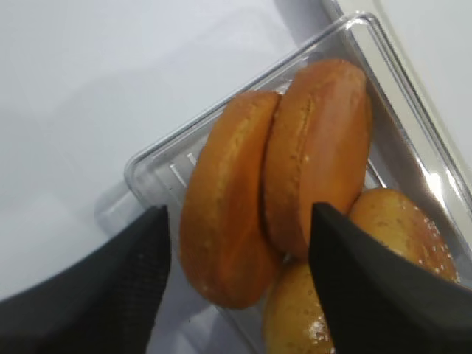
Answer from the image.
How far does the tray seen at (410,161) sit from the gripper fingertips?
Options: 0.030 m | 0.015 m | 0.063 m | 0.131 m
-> 0.131 m
